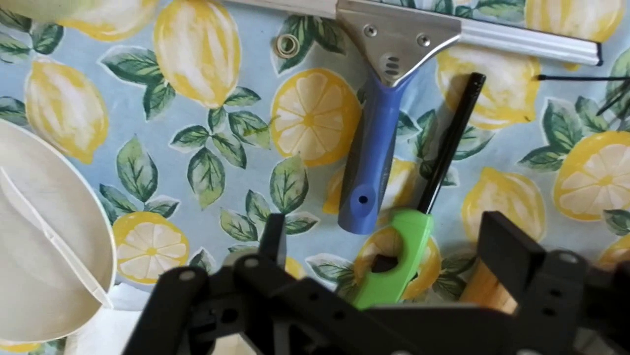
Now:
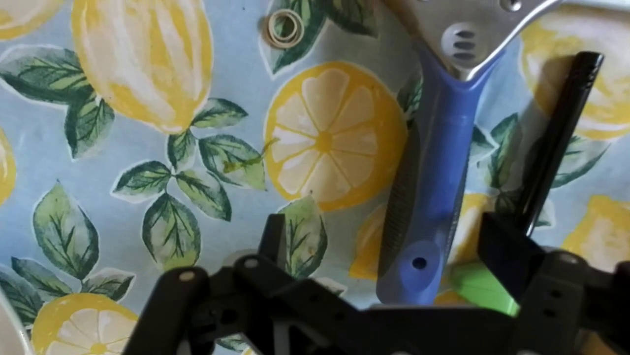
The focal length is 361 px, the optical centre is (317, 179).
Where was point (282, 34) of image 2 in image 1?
[285, 49]
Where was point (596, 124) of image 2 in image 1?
[485, 120]
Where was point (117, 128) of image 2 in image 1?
[177, 102]
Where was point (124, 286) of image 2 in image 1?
[172, 208]
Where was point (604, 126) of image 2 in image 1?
[490, 121]
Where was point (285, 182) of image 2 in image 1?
[282, 144]
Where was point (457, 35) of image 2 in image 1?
[389, 59]
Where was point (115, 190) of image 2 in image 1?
[171, 143]
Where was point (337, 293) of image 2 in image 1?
[313, 223]
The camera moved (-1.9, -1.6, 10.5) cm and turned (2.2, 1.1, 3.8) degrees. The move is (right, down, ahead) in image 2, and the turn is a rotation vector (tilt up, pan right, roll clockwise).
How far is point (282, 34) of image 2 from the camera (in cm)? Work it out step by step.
In image 1: (285, 49)
Lens distortion: small
With the camera's turn undone = (285, 49) rotated by (-2.2, -1.1, -3.8) degrees = (270, 67)
Shift in y = 67 − 34 = 33 px
Pixels from centre = 67 − 179 = -112 px
Depth = (focal length × move down − pixels from centre × move ahead) / shift = (361 × (-1.6) − (-112) × 10.5) / 33 = (-577.6 − (-1176)) / 33 = 598.4 / 33 = 18.1 cm
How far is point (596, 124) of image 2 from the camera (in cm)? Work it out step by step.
In image 1: (485, 120)
Lens distortion: small
With the camera's turn undone = (485, 120) rotated by (-2.2, -1.1, -3.8) degrees = (472, 124)
Shift in x = 472 − 596 = -124 px
Pixels from centre = 472 − 317 = 155 px
Depth = (focal length × move right − pixels from centre × move ahead) / shift = (361 × (-1.9) − 155 × 10.5) / (-124) = (-685.9 − 1627.5) / (-124) = -2313.4 / (-124) = 18.7 cm
